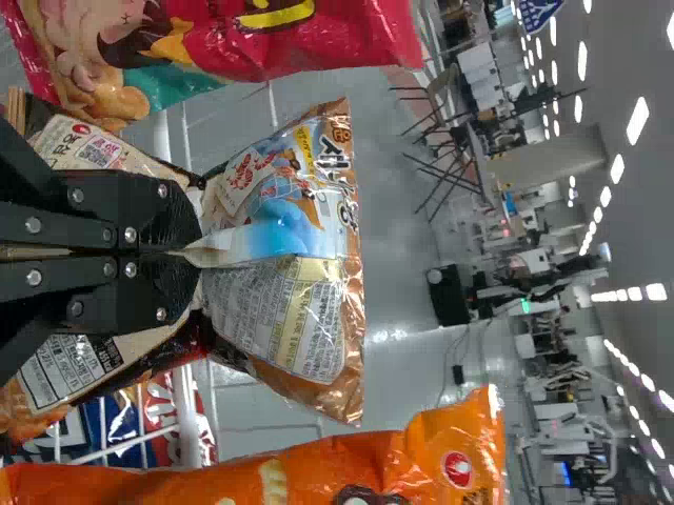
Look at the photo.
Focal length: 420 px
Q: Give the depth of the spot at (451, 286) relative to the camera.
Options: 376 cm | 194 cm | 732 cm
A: 376 cm
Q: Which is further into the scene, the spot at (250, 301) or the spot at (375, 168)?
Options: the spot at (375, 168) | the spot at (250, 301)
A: the spot at (375, 168)
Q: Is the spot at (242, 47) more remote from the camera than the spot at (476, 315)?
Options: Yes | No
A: No
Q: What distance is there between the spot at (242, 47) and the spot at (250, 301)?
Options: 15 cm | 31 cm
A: 15 cm
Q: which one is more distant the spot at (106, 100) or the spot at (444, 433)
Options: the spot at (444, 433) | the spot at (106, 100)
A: the spot at (106, 100)
